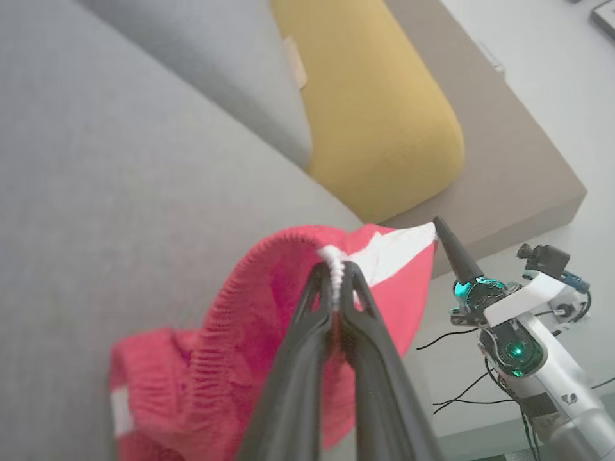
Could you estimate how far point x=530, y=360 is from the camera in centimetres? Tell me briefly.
It's 29.8 cm away.
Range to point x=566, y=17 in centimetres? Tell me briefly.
Somewhere near 116.7 cm.
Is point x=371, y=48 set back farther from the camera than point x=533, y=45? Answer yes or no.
no
